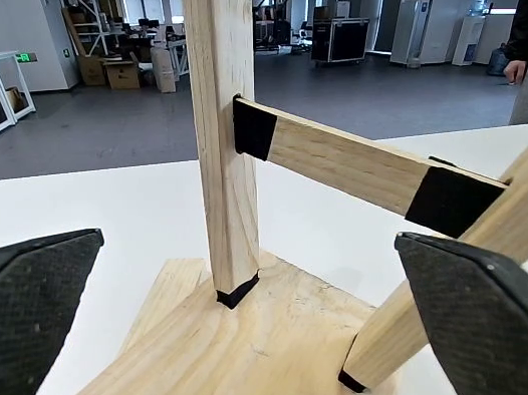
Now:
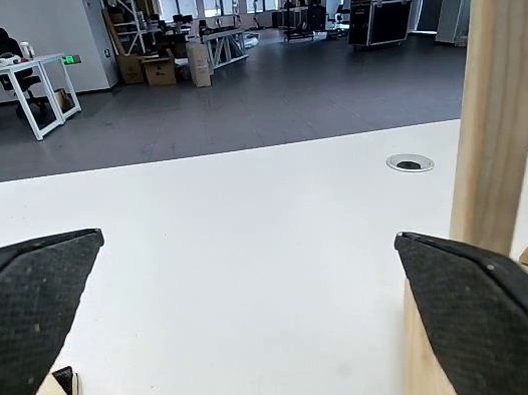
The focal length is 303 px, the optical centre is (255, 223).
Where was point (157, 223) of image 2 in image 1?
hidden
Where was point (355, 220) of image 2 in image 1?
[290, 232]
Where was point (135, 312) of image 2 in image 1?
hidden
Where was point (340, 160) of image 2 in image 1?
[284, 175]
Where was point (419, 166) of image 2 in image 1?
hidden
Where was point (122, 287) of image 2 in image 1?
hidden
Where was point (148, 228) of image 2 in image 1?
hidden
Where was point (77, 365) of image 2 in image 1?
out of view
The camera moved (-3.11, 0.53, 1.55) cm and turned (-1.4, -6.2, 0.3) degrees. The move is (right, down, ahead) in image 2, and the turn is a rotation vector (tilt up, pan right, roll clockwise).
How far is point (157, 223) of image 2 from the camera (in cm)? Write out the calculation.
In image 1: hidden, so can't triangulate
Depth ≈ 36.1 cm
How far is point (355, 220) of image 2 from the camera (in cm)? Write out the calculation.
In image 1: (290, 232)
Lens distortion: small
Without the rotation = (290, 232) rotated by (1.4, 6.2, -0.3) degrees = (324, 224)
Parallax in x = 324 − 355 = -31 px
Pixels from centre = 324 − 255 = 69 px
Depth = (focal length × move right − pixels from centre × move ahead) ÷ parallax = (303 × (-3.11) − 69 × 1.55) ÷ (-31) = (-942.33 − 106.95) ÷ (-31) = -1049.28 ÷ (-31) = 33.8 cm
